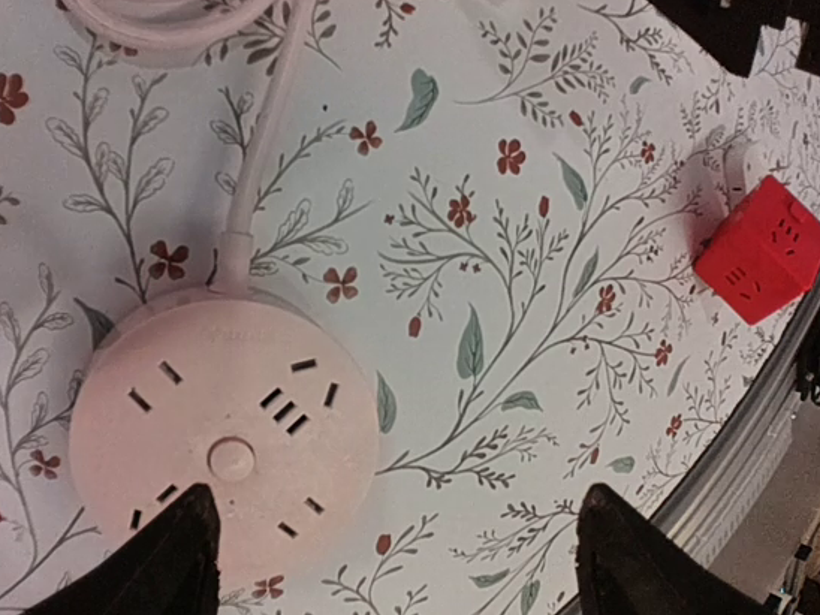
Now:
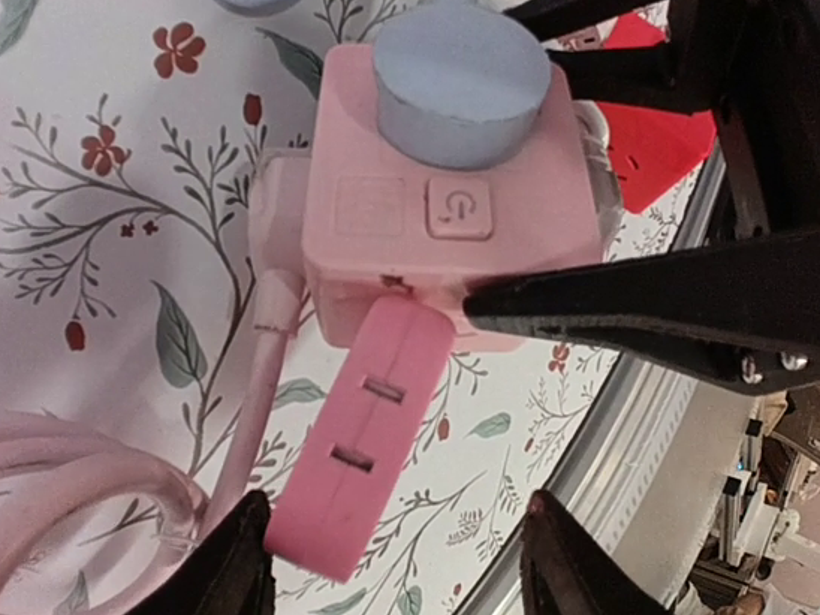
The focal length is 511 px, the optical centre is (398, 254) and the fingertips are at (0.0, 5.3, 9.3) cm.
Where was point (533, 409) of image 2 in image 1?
[649, 461]
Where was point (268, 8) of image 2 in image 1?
[561, 141]
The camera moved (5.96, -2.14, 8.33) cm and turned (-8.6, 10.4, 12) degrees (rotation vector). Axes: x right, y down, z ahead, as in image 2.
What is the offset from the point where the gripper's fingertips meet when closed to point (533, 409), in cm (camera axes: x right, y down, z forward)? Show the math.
Match in image 1: (649, 461)
Lens distortion: too large to triangulate
Depth ≈ 24.8 cm
Right of the camera ≈ 7.0 cm
Down from the camera ≈ 7.9 cm
Offset = (right, down, depth) - fingertips = (7.0, 7.9, 24.8) - (0.0, 5.3, 9.3) = (7.0, 2.6, 15.5) cm
Between the fingers? no
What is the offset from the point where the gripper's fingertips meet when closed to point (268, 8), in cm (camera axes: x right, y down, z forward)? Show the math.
Match in image 1: (561, 141)
Lens distortion: too large to triangulate
Depth ≈ 14.4 cm
Right of the camera ≈ -4.1 cm
Down from the camera ≈ -7.7 cm
Offset = (right, down, depth) - fingertips = (-4.1, -7.7, 14.4) - (0.0, 5.3, 9.3) = (-4.1, -13.0, 5.1) cm
Between the fingers? no
